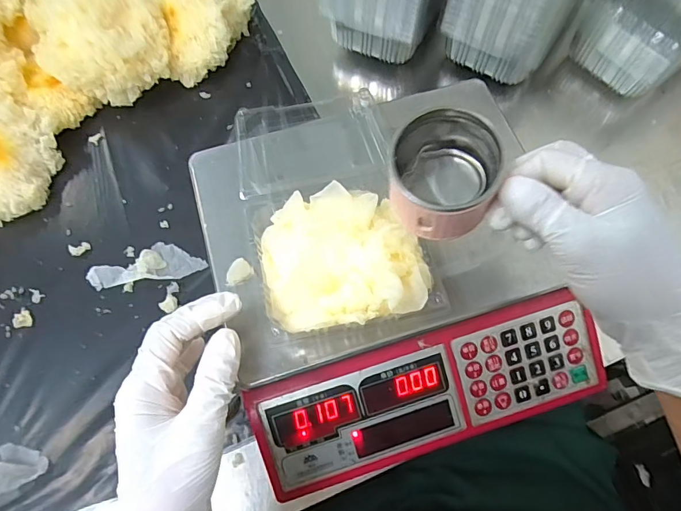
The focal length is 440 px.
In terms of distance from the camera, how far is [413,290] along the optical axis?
300 millimetres

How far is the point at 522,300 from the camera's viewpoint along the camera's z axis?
363 millimetres

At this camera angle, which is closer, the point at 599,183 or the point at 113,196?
the point at 599,183

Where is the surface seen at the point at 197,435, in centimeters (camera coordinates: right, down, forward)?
(-7.4, 9.4, 22.9)

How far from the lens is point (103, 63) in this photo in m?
0.501

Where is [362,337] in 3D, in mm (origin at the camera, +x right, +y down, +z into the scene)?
(17, 63, 340)

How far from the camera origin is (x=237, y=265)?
348 mm

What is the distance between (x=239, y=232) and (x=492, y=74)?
0.386 metres

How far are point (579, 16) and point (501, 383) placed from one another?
44.6 centimetres

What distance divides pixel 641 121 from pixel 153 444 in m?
0.631

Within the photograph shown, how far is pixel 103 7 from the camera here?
501 mm

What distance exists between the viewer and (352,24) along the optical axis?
1.778 ft

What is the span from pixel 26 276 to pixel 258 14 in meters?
0.453

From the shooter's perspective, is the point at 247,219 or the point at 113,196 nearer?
the point at 247,219

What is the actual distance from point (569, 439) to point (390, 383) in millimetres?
227

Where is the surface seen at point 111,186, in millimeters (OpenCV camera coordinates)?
(-269, -81, 517)

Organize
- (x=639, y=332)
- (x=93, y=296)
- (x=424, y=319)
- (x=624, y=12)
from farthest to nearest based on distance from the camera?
(x=624, y=12) → (x=93, y=296) → (x=424, y=319) → (x=639, y=332)

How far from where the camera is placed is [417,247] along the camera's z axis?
0.313 metres

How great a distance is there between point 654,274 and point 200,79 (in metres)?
0.530

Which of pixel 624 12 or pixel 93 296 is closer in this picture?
pixel 93 296

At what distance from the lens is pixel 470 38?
526 millimetres

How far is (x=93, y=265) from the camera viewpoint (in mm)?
472

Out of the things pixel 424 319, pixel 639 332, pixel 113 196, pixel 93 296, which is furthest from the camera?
pixel 113 196
